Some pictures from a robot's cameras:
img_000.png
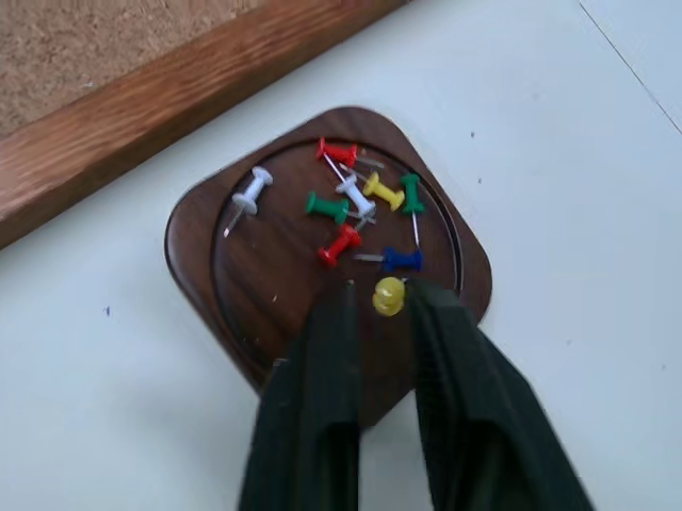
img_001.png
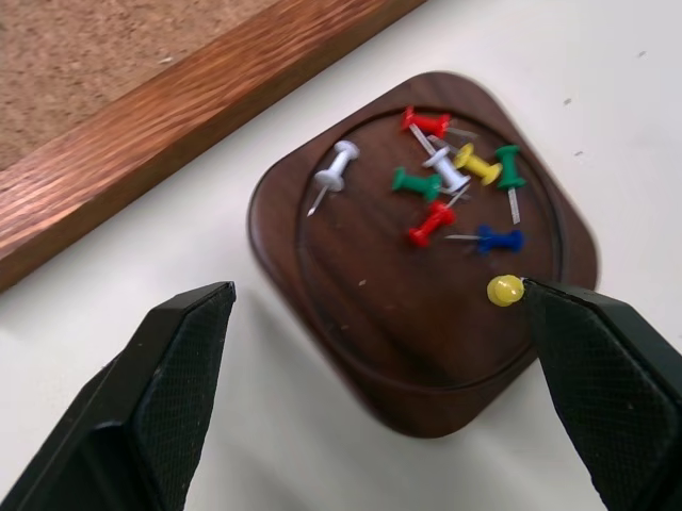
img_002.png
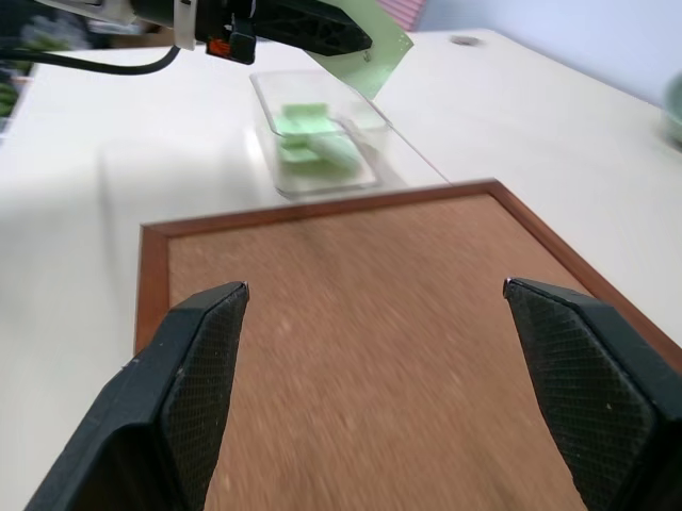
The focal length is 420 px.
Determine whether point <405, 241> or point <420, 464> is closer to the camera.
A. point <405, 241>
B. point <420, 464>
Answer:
B
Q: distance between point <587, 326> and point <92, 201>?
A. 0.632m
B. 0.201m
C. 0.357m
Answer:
C
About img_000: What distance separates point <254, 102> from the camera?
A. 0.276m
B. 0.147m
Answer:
B
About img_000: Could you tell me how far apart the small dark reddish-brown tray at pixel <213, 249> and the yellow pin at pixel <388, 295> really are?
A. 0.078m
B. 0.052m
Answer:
B
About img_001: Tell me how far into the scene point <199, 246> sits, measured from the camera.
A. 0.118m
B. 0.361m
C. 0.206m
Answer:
A
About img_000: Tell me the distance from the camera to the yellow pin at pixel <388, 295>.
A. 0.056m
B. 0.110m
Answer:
B
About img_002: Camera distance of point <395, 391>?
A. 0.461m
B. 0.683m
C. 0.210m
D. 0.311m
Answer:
C
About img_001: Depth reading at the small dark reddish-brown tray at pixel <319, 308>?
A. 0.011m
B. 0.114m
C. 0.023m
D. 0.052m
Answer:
B
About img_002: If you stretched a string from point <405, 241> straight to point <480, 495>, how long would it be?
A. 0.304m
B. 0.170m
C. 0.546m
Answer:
B
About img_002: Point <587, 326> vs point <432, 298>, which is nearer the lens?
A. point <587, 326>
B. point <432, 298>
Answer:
A
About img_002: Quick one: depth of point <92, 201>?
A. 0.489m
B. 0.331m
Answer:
B
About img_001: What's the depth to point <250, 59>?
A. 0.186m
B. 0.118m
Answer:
B
